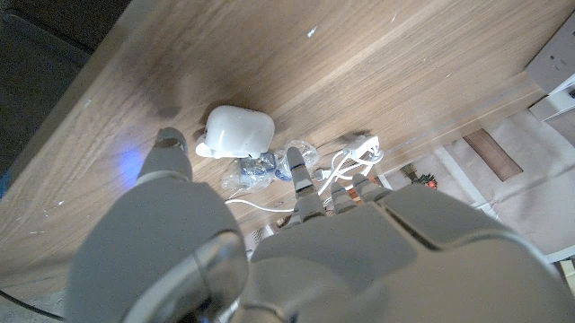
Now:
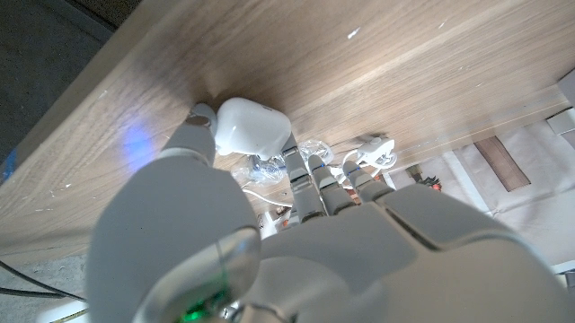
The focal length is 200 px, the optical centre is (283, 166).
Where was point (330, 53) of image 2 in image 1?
[294, 52]
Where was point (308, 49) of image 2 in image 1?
[273, 49]
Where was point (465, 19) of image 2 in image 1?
[414, 12]
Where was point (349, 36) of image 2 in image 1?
[308, 34]
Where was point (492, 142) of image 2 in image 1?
[480, 134]
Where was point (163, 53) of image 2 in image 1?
[139, 60]
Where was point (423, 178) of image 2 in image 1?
[418, 176]
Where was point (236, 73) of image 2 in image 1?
[210, 76]
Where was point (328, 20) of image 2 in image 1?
[285, 21]
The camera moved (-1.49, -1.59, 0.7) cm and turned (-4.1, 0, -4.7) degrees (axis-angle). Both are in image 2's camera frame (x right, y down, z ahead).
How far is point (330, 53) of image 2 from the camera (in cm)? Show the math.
Match in image 1: (294, 52)
Lens distortion: small, but non-square pixels can throw off triangulation
Depth ≈ 12.2 cm
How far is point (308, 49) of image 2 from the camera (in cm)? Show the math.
Match in image 1: (273, 49)
Lens distortion: small, but non-square pixels can throw off triangulation
Depth ≈ 11.6 cm
